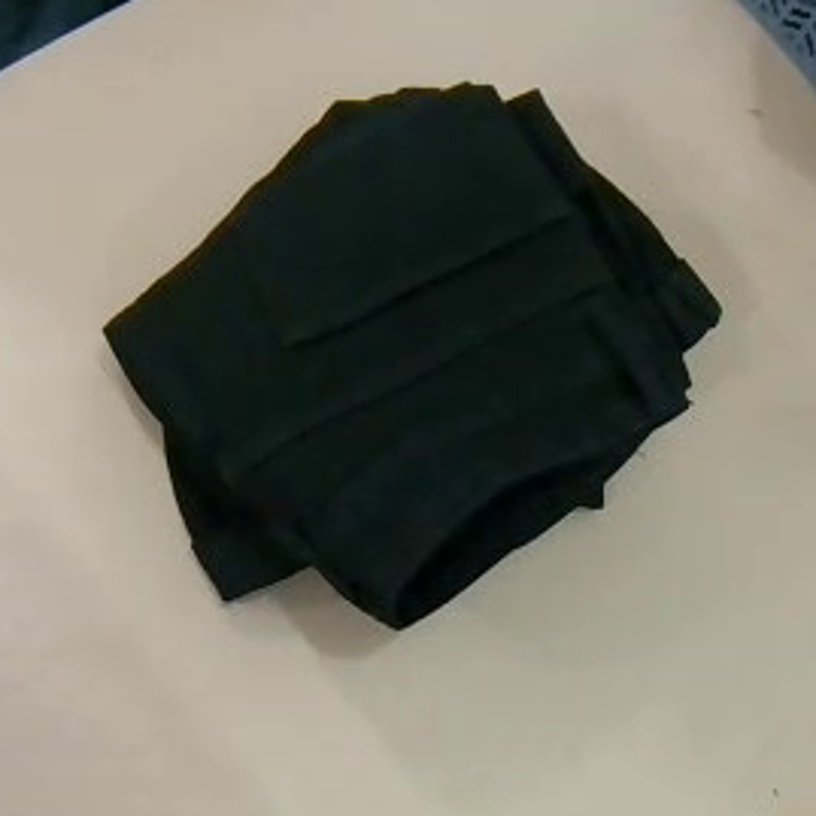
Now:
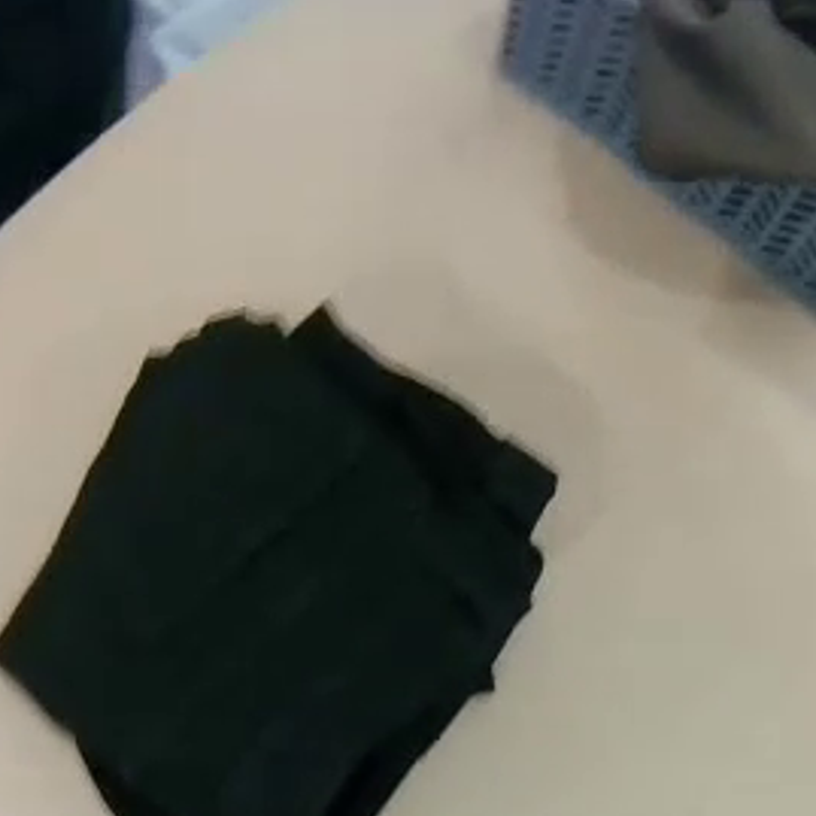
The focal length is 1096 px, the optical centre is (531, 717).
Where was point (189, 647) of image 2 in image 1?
[332, 356]
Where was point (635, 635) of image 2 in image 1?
[742, 496]
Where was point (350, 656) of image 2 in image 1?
[502, 399]
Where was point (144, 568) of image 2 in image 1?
[301, 274]
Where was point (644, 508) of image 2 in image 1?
[773, 383]
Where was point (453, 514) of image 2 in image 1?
[628, 301]
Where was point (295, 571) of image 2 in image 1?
[461, 310]
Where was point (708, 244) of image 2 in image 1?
out of view
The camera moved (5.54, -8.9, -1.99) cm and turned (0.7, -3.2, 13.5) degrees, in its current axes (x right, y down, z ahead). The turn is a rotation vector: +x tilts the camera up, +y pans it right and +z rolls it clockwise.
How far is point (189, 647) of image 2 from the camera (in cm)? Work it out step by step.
Same point in image 1: (332, 356)
Lens distortion: too large to triangulate
Depth ≈ 43.9 cm
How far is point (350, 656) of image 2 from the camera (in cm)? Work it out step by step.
Same point in image 1: (502, 399)
Lens distortion: too large to triangulate
Depth ≈ 42.8 cm
